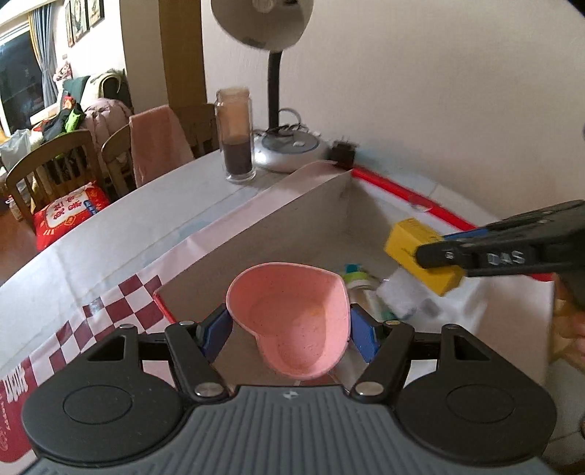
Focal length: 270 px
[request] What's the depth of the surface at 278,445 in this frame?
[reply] 1.7 in
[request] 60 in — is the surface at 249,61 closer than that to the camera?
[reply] yes
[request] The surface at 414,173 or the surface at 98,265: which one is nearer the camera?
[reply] the surface at 98,265
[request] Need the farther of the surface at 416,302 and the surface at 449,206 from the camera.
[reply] the surface at 449,206
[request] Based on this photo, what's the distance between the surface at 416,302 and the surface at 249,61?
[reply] 33.8 in
